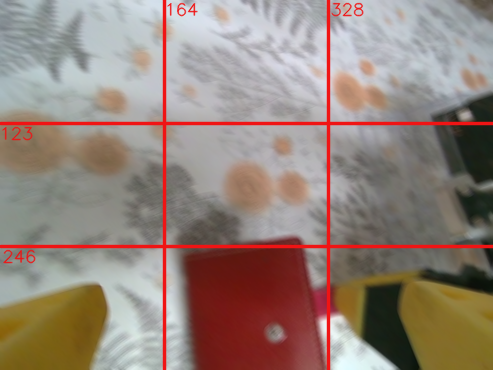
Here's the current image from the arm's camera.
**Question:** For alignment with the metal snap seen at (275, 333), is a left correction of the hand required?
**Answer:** No

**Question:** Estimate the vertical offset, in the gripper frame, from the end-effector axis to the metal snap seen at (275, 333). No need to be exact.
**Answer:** Down: 82mm

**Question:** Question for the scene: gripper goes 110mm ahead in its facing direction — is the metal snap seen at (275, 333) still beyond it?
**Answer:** No

